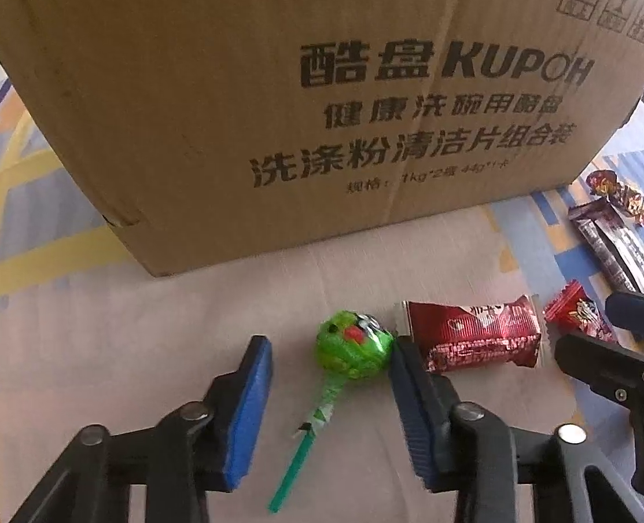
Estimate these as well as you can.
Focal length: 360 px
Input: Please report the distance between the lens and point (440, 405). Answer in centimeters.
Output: 8.0 centimeters
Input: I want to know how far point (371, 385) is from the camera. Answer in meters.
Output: 0.124 meters
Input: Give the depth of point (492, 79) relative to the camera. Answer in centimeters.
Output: 8.5 centimeters
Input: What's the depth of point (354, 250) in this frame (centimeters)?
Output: 14.9 centimeters
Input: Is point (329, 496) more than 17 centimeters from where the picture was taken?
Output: no
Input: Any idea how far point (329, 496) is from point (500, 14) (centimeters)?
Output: 15.4 centimeters
